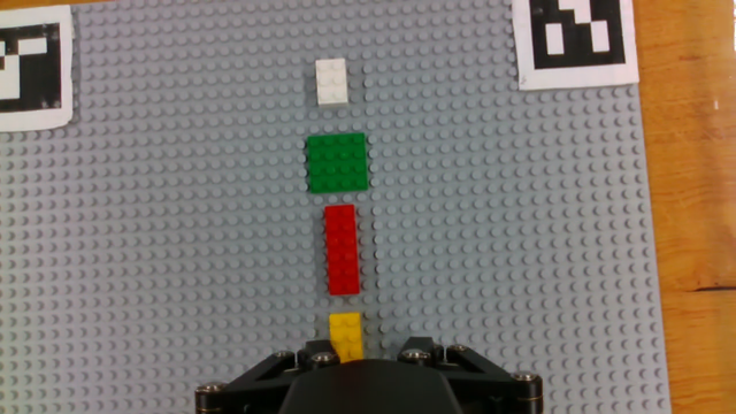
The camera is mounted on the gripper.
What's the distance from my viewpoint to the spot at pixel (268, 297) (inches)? 11.1 in.
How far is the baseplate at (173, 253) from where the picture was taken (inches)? 11.2 in.
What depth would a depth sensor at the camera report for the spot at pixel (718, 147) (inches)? 11.1 in.
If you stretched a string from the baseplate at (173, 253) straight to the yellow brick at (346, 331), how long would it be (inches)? 4.1 in.
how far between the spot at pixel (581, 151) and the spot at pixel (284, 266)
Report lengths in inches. 6.8 in.
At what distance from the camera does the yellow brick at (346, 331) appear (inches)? 10.7 in.
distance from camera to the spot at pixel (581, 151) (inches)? 11.1 in.
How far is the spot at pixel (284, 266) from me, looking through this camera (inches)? 11.1 in.
